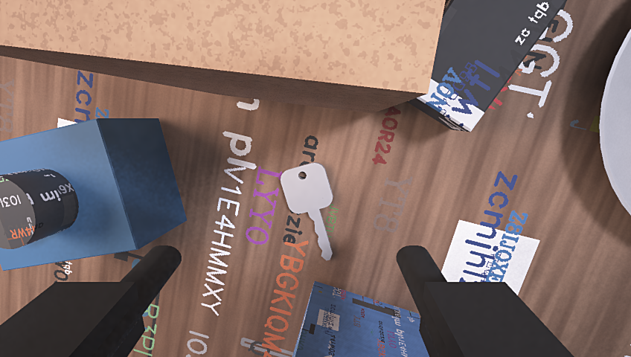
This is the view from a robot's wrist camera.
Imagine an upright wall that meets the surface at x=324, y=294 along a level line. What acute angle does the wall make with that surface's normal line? roughly 90°
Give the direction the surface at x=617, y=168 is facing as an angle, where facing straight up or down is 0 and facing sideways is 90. roughly 28°
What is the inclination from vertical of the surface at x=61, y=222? roughly 1°
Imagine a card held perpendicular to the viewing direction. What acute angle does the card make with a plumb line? roughly 77°
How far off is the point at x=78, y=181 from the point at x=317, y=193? roughly 0.100 metres
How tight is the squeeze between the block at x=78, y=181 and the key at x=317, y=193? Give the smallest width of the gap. roughly 0.056 metres
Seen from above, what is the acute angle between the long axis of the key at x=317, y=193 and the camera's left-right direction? roughly 74°
